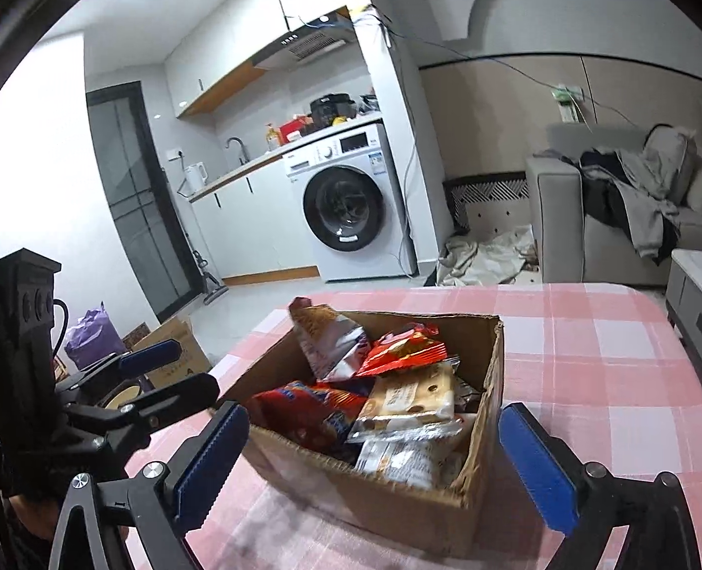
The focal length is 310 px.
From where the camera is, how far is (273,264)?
2.863m

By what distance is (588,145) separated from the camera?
1.577 m

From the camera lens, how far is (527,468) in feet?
0.243

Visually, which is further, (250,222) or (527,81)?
(250,222)

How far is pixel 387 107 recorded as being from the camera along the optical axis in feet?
5.224

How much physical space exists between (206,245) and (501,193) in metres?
3.063

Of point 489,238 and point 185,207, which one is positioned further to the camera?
point 185,207

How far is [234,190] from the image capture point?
265.0cm

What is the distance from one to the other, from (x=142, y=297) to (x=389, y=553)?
2.143 metres

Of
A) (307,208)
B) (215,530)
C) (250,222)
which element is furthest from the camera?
(250,222)

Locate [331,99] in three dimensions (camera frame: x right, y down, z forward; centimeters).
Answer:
(-18.9, -160.1, 226.0)

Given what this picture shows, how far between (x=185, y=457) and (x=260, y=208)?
2747mm

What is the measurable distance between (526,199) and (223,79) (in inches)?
123.46

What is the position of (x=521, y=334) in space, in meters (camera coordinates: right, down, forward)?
(0.255, 0.069, 0.401)

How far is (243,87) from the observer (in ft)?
9.280

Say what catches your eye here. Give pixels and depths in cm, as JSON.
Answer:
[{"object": "open cardboard box", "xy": [394, 504], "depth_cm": 14.6}, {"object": "beige biscuit pack", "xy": [409, 400], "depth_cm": 22.3}, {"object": "red bag", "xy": [309, 415], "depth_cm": 23.2}, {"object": "red-and-silver bag", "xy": [330, 339], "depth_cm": 30.5}, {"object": "small red packet", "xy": [400, 350], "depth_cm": 25.8}, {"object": "pink checked cloth", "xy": [583, 354], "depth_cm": 31.7}]

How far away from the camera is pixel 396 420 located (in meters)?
0.206

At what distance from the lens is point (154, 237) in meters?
2.716
